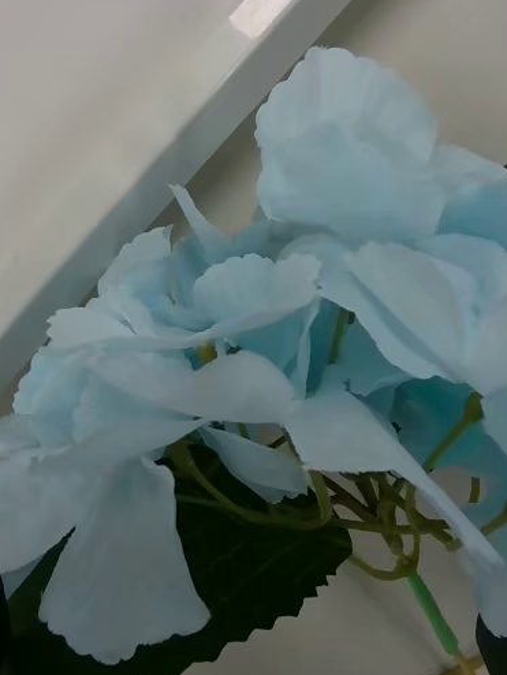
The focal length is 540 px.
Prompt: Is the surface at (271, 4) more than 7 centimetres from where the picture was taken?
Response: yes

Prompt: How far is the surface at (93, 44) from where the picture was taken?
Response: 16.7 centimetres

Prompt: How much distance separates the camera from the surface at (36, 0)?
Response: 16.7 centimetres

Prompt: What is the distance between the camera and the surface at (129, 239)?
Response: 14.9 centimetres

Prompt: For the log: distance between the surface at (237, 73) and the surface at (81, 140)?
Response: 6.1 centimetres

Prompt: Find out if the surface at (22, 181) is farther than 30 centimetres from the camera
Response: no

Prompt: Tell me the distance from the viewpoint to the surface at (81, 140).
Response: 16.7 centimetres

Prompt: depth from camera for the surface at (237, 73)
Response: 13.4 centimetres

